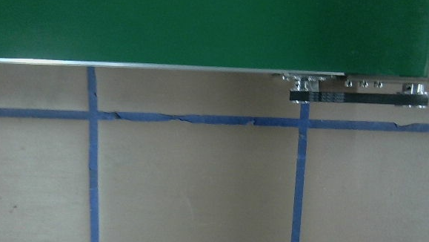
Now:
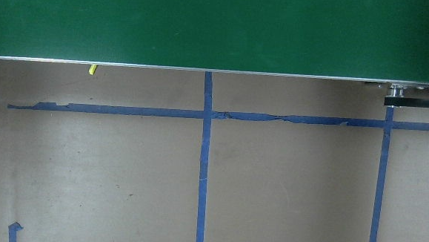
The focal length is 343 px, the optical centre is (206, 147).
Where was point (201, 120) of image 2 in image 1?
[87, 122]
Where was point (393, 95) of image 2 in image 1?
[298, 88]
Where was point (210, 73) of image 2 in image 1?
[93, 69]
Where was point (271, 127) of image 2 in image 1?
[167, 128]
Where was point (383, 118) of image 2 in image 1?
[297, 116]
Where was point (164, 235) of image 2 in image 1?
out of view
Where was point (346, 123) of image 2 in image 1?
[253, 123]
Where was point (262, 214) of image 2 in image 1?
[163, 227]
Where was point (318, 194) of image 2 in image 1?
[227, 204]
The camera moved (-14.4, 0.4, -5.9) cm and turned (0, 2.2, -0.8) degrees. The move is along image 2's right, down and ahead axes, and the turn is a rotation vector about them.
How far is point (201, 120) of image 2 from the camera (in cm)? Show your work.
Match in image 1: (87, 122)
Lens distortion: small
Corrected for the turn = (87, 122) rotated by (0, -2.2, 0.8) degrees = (72, 120)
Disparity in x = 72 - 201 = -129 px
Pixels from centre = 72 - 206 = -134 px
Depth = (focal length * move right - pixels from centre * move ahead) / disparity = (343 * (-14.4) - (-134) * (-5.9)) / (-129) = (-4939.2 - 790.6) / (-129) = -5729.8 / (-129) = 44.4 cm
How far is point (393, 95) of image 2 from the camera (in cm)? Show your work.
Match in image 1: (298, 88)
Lens distortion: small
Corrected for the turn = (298, 88) rotated by (0, -2.2, 0.8) degrees = (285, 90)
Disparity in x = 285 - 393 = -108 px
Pixels from centre = 285 - 206 = 79 px
Depth = (focal length * move right - pixels from centre * move ahead) / disparity = (343 * (-14.4) - 79 * (-5.9)) / (-108) = (-4939.2 - (-466.1)) / (-108) = -4473.1 / (-108) = 41.4 cm
